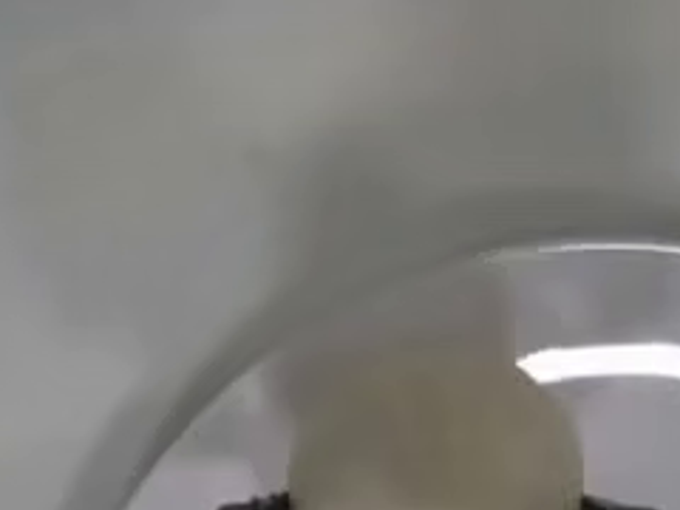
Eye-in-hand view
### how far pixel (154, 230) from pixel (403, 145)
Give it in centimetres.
approximately 8.1 cm

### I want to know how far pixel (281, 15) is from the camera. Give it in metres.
approximately 0.300 m

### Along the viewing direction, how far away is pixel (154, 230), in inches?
approximately 11.3 in

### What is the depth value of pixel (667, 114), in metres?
approximately 0.291 m

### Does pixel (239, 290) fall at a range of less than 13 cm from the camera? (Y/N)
N

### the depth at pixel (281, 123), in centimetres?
approximately 29.3 cm

